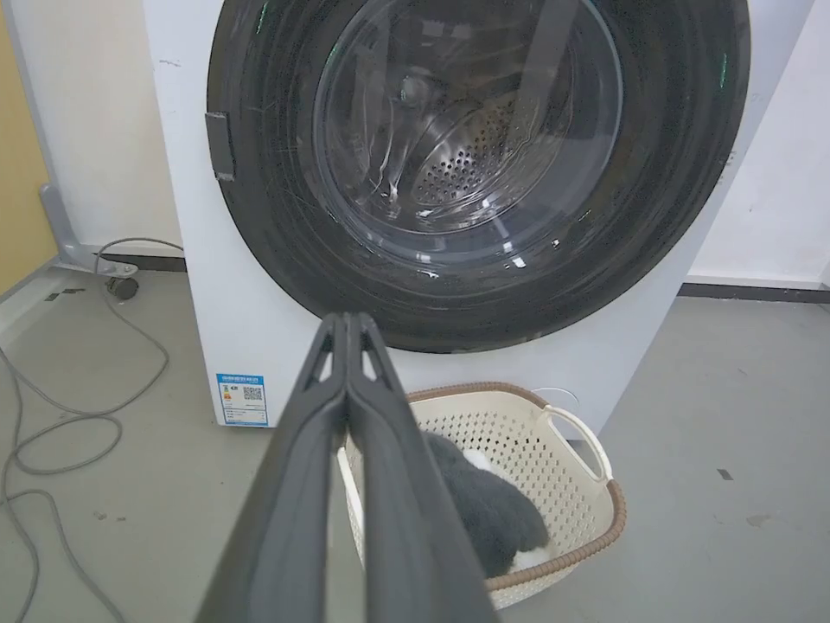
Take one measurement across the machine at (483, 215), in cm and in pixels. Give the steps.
True span ≈ 59.4 cm
Edge pixels: (178, 215), (714, 215)
Apparent span = 714 - 178 = 536 px
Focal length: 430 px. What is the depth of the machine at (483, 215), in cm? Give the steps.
Distance from the camera = focal length · true span / apparent span = 430 · 59.4 / 536 = 47.7 cm
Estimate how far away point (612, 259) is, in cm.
44.8
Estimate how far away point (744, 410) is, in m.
0.772
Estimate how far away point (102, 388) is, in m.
0.770
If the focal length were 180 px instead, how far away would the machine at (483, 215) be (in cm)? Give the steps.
Distance from the camera = focal length · true span / apparent span = 180 · 59.4 / 536 = 19.9 cm
